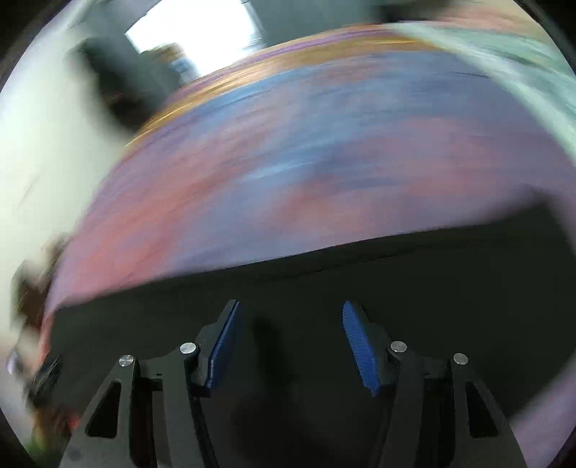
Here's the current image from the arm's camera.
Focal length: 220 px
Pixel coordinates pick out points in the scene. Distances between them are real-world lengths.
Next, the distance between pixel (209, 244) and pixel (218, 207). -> It's about 45 millimetres.
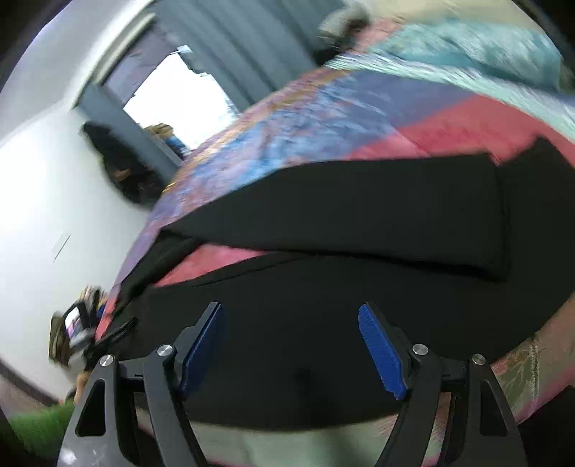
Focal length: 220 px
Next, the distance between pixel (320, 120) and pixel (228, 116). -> It's about 3202 millimetres.
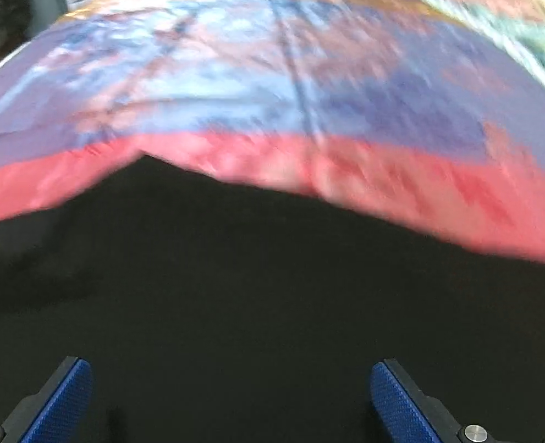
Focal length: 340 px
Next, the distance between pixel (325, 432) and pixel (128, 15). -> It's about 887 millimetres.
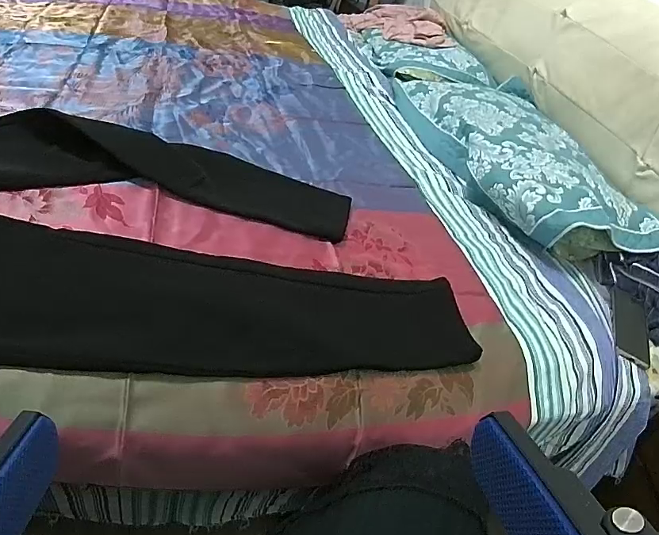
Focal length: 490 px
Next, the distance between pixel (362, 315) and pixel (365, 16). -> It's about 1672 millimetres.
